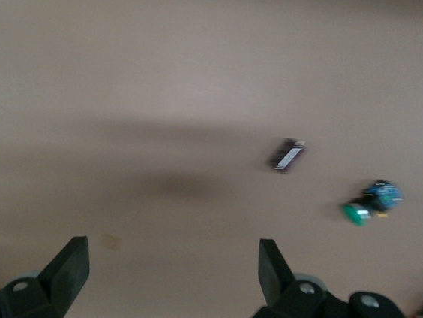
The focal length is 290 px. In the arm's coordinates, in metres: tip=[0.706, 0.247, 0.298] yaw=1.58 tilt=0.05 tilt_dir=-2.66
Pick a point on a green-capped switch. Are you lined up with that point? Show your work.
Green-capped switch: pixel (372, 203)
Going straight down, the gripper lands at: (190, 161)
Offset right in the picture: about 0.281 m
Offset up in the picture: about -0.065 m
Picture right, in the arm's axes = (cos(yaw), sin(yaw)) = (cos(1.58), sin(1.58)) = (-0.009, 1.000)
Picture up, in the arm's axes = (-sin(yaw), cos(yaw)) = (-1.000, -0.009)
Move = offset right * picture right + offset up * picture up = 0.281 * (-0.009, 1.000) + (-0.065) * (-1.000, -0.009) = (0.062, 0.282) m
New position = tip + move = (0.706, 0.247) + (0.062, 0.282) = (0.768, 0.529) m
Distance to move = sqrt(0.062^2 + 0.282^2) = 0.289 m
Lined up (within 0.02 m)? 0.289 >= 0.02, so no
